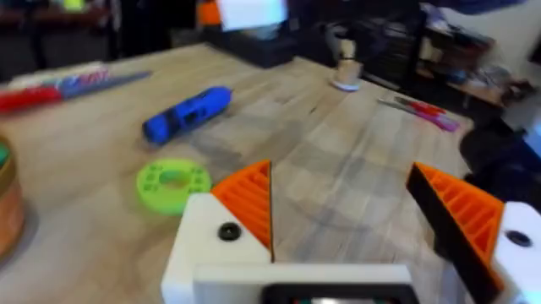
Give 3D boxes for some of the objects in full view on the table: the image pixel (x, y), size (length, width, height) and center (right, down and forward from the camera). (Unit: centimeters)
green plastic disc: [165, 187]; [8.4, 7.9, 2.0]; [-12.3, 4.4, 37.9] cm

